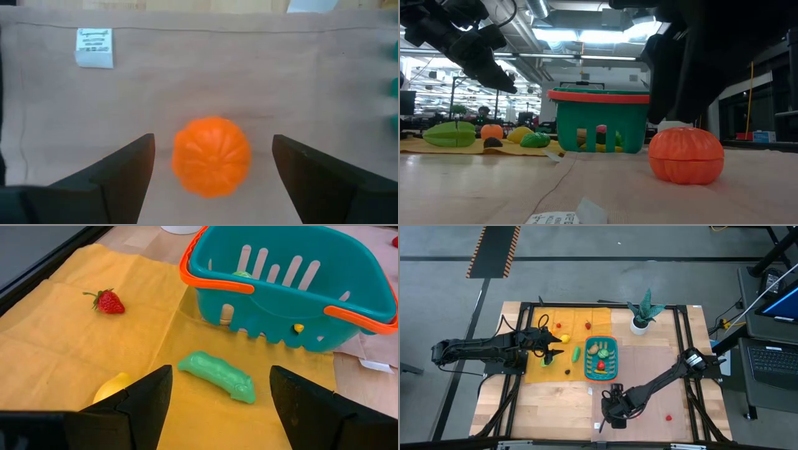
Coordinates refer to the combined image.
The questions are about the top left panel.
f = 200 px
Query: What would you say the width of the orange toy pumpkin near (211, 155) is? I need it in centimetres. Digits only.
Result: 4.8
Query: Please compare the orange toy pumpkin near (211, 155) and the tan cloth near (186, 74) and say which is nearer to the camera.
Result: orange toy pumpkin
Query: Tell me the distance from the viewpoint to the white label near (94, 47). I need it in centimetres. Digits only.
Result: 14.4
